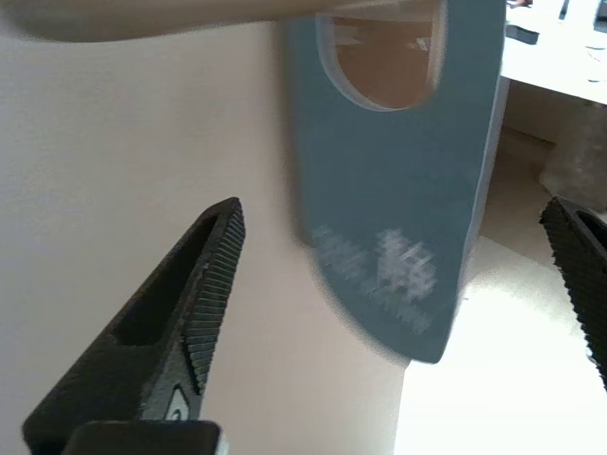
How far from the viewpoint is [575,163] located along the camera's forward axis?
1.495 m

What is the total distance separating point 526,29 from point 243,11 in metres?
1.138

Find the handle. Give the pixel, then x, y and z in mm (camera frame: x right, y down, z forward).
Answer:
(193, 1), at (-25, -52, 104)

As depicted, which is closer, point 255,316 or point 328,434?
point 255,316

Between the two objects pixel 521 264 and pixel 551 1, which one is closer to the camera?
pixel 551 1

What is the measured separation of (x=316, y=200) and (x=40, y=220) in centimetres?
12.4

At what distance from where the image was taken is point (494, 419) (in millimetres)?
1028

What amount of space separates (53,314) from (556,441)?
3.727 ft

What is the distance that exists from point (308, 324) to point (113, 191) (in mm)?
176

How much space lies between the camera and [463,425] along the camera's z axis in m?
1.027

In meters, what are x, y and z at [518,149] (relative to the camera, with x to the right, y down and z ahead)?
(1.006, -0.365, 1.964)

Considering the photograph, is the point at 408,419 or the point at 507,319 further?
the point at 507,319

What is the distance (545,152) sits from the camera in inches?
75.77

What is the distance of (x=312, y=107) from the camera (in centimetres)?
21.6

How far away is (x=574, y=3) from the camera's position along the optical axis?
3.087ft

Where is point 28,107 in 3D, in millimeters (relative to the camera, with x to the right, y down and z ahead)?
(-100, -44, 175)

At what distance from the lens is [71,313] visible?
0.749 feet

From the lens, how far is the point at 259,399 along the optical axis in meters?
0.348
